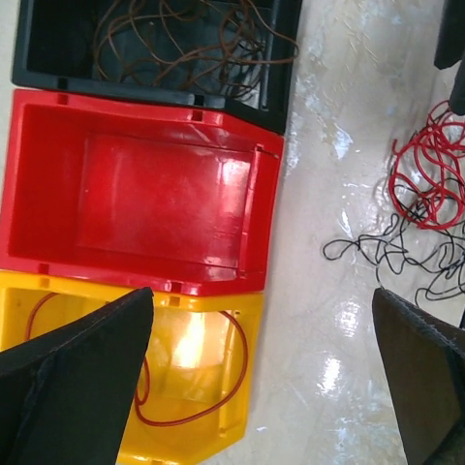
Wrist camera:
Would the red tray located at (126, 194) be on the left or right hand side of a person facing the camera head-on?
Right

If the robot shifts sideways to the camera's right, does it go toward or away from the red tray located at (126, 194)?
Away from

